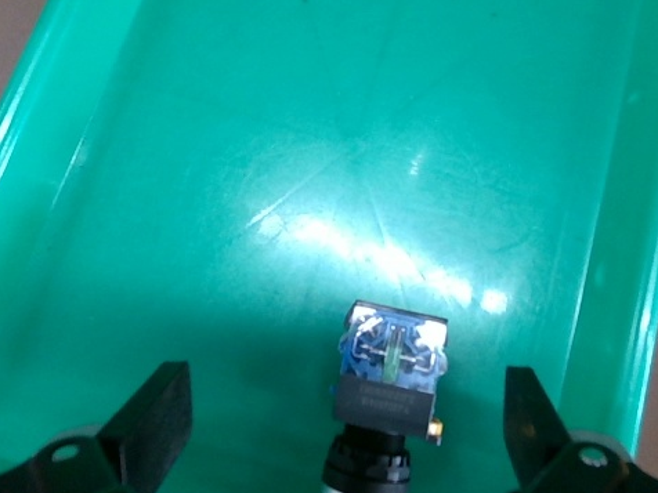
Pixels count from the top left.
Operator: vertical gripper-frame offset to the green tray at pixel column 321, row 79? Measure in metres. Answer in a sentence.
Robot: In the wrist camera image, the vertical offset of the green tray from the gripper's pointing line is 0.10 m up.
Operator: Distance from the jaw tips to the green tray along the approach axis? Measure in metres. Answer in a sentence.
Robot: The remaining forward travel before the fingers are even with the green tray is 0.08 m.
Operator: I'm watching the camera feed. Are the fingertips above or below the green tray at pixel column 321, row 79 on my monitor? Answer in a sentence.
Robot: In the picture, the fingertips are below the green tray at pixel column 321, row 79.
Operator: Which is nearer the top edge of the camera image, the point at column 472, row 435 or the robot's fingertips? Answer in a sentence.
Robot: The robot's fingertips are nearer the top of the camera image than the point at column 472, row 435.
